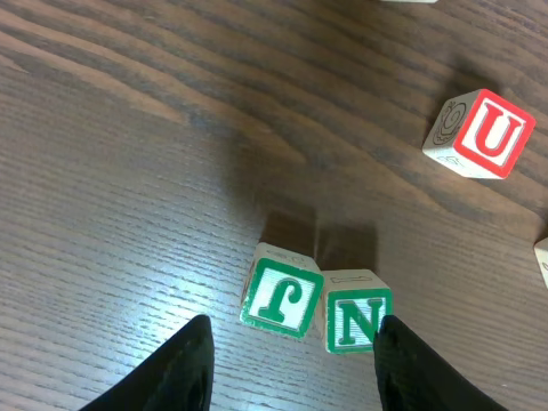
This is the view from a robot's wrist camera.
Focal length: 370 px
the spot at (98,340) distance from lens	185 mm.
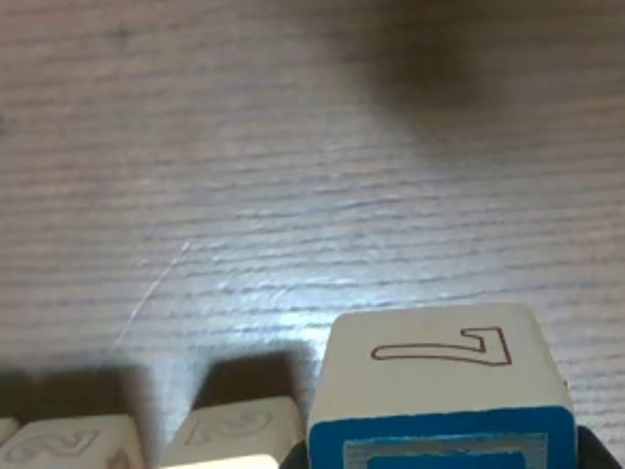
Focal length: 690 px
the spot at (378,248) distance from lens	178 mm.
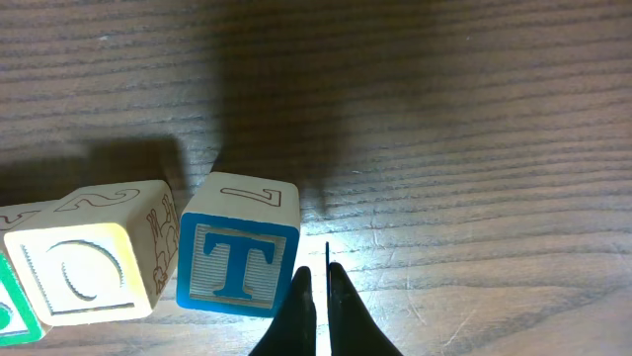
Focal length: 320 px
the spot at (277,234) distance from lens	83 mm.
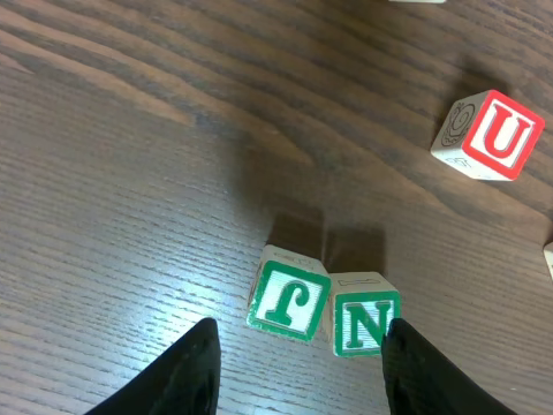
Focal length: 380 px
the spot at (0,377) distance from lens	186 mm.
